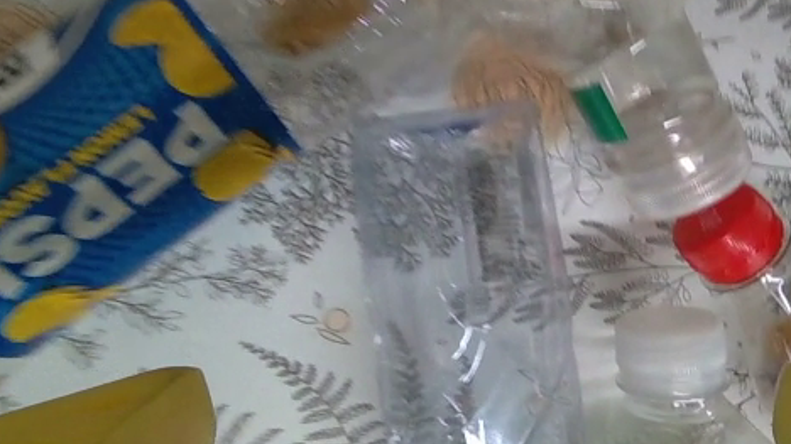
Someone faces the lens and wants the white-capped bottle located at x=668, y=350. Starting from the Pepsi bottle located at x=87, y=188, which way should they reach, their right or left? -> left
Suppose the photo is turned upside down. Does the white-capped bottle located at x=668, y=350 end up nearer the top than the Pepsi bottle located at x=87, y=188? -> yes
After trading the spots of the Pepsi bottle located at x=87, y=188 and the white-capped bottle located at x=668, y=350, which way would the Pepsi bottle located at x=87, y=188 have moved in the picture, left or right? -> right
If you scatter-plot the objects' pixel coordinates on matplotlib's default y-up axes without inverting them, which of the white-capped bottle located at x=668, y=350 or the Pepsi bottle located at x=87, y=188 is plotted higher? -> the white-capped bottle
